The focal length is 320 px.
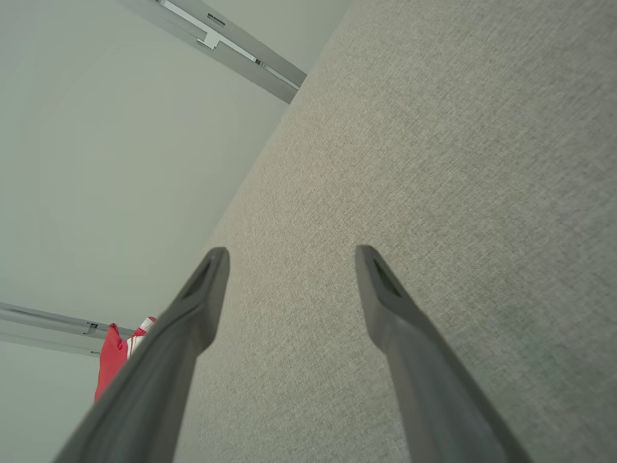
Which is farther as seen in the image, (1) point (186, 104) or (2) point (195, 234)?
(2) point (195, 234)

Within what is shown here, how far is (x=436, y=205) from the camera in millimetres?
170

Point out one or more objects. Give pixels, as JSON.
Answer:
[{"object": "garment", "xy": [112, 360]}]

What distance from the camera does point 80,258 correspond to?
869mm

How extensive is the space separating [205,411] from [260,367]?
0.111 metres

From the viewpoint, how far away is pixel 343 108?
27.4 centimetres

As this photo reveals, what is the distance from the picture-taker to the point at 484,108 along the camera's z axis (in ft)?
0.539

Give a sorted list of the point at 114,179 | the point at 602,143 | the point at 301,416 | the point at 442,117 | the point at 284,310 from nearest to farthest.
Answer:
the point at 602,143, the point at 442,117, the point at 301,416, the point at 284,310, the point at 114,179

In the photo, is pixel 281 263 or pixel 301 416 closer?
pixel 301 416

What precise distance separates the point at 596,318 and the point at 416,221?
8.2 cm

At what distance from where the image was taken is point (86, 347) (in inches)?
37.28

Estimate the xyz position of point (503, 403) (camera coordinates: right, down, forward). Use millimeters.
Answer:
(75, 67, 127)

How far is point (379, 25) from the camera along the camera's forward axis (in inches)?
10.84

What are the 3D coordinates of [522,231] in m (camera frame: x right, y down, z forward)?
(0.087, 0.000, 0.136)

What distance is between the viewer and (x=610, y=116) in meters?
0.123

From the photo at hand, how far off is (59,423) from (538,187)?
4.402 feet

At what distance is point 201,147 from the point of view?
2.468 ft

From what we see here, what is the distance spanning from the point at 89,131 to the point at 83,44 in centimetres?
18.1
